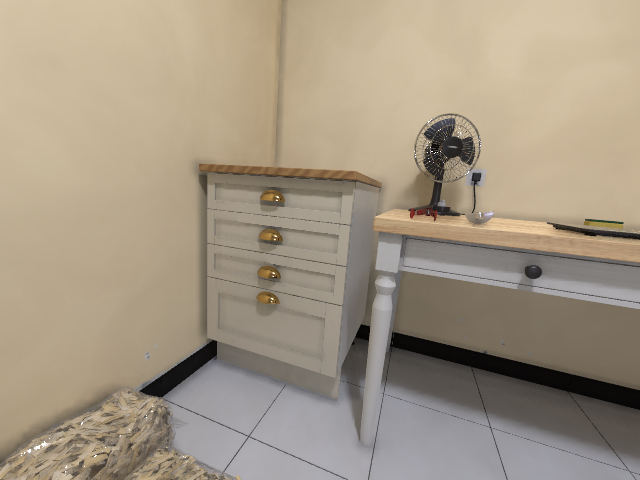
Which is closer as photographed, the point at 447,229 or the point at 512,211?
the point at 447,229

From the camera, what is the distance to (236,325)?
1126 mm

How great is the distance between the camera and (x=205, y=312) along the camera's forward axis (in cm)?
120.7

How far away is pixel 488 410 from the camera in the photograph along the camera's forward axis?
1091mm

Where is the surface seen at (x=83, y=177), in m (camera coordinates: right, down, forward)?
(-0.625, -0.165, 0.703)

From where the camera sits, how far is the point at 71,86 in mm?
655

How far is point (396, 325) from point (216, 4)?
5.523 feet

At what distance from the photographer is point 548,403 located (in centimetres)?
115.7

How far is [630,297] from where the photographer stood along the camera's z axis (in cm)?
60.4

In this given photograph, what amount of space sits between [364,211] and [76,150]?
911mm

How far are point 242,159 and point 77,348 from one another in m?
0.948

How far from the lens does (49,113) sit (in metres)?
0.624

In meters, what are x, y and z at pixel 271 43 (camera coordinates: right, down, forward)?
(-0.257, -1.040, 1.410)

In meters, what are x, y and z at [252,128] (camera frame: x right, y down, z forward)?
(-0.343, -0.567, 1.353)

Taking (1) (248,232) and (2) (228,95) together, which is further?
(2) (228,95)

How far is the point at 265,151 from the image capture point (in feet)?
4.889

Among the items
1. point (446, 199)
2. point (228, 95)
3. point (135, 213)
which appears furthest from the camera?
point (446, 199)

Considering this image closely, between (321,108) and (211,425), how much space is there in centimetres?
151.5

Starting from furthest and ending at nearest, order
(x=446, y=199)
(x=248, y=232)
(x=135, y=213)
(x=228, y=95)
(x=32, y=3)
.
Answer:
(x=446, y=199)
(x=228, y=95)
(x=248, y=232)
(x=135, y=213)
(x=32, y=3)

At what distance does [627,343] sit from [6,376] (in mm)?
2122

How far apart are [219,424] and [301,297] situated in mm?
520

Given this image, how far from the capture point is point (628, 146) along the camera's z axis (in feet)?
3.478

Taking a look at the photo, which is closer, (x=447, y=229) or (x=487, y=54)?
(x=447, y=229)
